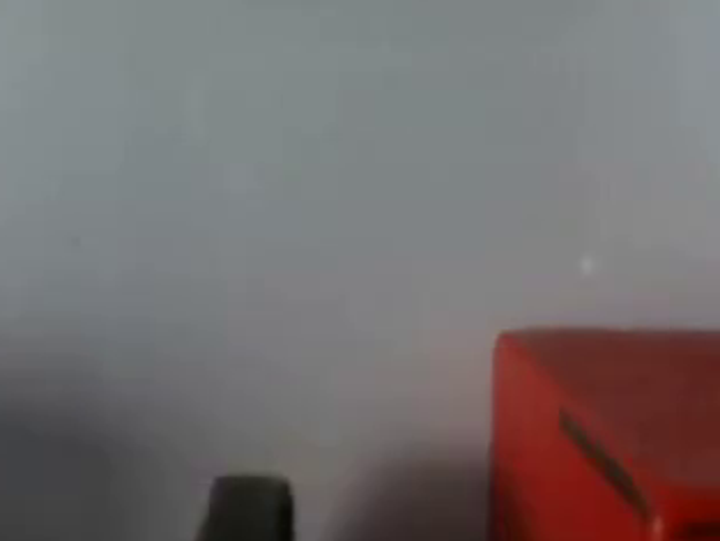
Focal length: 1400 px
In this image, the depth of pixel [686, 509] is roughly 3.4 inches.
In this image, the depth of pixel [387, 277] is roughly 5.3 inches.
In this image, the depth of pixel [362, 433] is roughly 5.3 inches.
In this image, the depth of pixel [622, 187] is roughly 5.3 inches.
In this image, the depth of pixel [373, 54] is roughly 5.1 inches.
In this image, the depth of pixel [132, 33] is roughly 5.1 inches.
